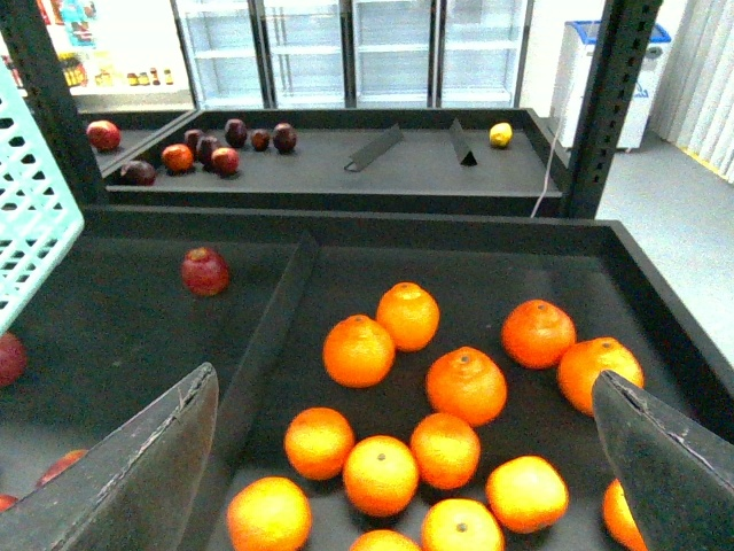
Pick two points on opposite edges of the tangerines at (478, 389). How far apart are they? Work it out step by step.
Physical span ≈ 10.0 cm
Endpoints: (429, 368), (506, 401)
Apparent span = sqrt((506 - 429)^2 + (401 - 368)^2) = 84 px
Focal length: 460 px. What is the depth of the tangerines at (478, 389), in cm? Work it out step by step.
Distance = focal length * physical span / apparent span = 460 * 10.0 / 84 = 54.8 cm
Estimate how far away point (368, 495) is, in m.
0.452
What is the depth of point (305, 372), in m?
0.658
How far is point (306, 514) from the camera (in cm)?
44.8
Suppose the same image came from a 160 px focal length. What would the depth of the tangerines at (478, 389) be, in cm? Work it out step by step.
Distance = focal length * physical span / apparent span = 160 * 10.0 / 84 = 19.0 cm
